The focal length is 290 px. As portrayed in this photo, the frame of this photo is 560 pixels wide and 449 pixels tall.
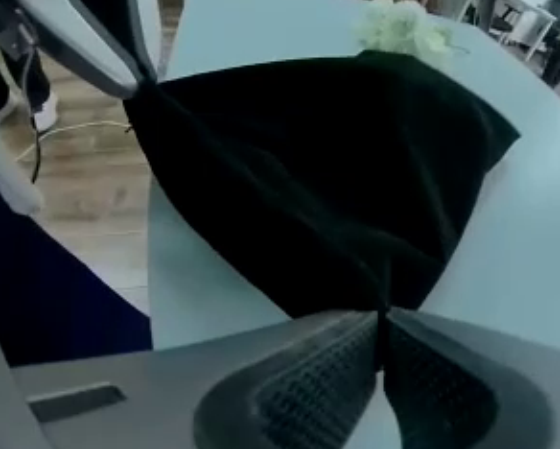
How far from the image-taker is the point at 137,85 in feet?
0.57

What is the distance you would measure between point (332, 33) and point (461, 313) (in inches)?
17.45

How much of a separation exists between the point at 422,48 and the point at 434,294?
33.9cm

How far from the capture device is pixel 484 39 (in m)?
0.55

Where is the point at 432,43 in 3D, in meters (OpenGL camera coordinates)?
(0.200, 0.254, -0.314)

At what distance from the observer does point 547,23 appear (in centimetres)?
206.7

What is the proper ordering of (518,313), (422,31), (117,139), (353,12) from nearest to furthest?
(518,313) → (422,31) → (353,12) → (117,139)

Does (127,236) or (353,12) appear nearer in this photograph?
(353,12)

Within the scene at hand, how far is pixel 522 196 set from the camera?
249 mm

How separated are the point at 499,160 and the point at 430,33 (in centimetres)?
21.1

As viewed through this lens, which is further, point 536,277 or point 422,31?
point 422,31

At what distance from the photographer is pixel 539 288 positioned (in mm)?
192

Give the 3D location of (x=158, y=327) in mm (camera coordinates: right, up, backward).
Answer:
(-74, -61, -180)

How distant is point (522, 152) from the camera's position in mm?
293

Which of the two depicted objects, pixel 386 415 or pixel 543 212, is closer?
pixel 386 415

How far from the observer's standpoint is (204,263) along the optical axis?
0.664 ft

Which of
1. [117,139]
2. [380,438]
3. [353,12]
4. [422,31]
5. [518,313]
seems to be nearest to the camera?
[380,438]

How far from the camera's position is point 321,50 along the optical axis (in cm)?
36.6

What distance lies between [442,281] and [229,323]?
15.2cm

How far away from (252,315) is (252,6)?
0.49 m

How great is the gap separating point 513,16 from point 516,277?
12.398 ft

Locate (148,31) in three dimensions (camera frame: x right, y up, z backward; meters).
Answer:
(-0.098, 0.123, -0.175)

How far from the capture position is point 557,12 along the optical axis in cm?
211.5
